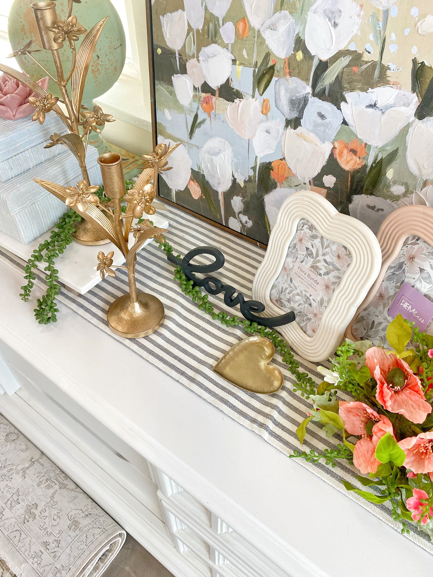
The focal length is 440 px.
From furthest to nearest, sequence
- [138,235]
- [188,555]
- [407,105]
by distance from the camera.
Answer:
[188,555] > [138,235] > [407,105]

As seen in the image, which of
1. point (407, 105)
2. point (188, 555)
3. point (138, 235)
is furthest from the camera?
point (188, 555)

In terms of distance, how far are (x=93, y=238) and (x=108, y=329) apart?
199 millimetres

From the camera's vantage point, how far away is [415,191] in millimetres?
664

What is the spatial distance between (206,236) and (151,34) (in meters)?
0.40

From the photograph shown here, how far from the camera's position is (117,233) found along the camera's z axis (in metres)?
0.72

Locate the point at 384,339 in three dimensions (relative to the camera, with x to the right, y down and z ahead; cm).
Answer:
(27, 8, 70)

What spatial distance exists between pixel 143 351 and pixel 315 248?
0.34 meters

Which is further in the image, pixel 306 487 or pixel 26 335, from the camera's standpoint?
pixel 26 335

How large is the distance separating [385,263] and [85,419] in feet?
2.19

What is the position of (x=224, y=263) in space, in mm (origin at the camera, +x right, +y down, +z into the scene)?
(17, -51, 908)

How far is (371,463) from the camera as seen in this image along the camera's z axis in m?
0.54

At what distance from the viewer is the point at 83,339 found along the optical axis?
2.60 feet

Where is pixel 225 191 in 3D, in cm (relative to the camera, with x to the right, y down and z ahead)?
(2, -20, 91)

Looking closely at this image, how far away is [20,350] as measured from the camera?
0.78m

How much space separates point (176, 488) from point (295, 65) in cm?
73

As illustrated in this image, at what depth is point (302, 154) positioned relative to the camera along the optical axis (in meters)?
0.75

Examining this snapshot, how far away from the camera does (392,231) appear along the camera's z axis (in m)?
0.65

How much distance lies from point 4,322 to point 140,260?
0.29m

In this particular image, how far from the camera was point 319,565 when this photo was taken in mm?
552

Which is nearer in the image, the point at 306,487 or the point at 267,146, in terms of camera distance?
the point at 306,487

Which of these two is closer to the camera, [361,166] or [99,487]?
[361,166]

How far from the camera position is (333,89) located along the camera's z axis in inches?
26.1
